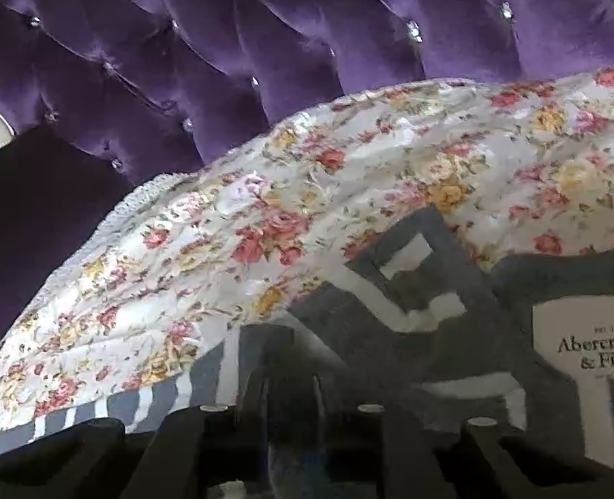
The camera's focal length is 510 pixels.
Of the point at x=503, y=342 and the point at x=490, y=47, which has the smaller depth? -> the point at x=503, y=342
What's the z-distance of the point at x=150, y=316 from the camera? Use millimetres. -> ~360 millimetres
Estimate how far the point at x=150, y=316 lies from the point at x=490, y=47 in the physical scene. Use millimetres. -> ~346 millimetres
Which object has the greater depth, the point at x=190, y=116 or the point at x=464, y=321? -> the point at x=190, y=116
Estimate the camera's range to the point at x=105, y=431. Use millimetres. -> ~81 millimetres
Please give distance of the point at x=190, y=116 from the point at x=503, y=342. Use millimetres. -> ~462 millimetres
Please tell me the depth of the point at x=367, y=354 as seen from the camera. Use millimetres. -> ~236 millimetres
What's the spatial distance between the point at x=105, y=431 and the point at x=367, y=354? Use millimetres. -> ~169 millimetres
